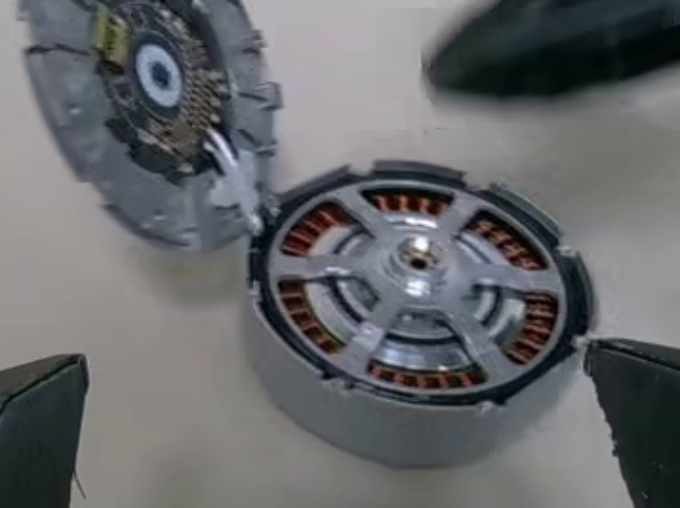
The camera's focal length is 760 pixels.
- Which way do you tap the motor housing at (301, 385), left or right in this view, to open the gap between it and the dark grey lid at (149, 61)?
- Right.
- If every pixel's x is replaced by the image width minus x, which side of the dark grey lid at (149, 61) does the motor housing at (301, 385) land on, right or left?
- Left.
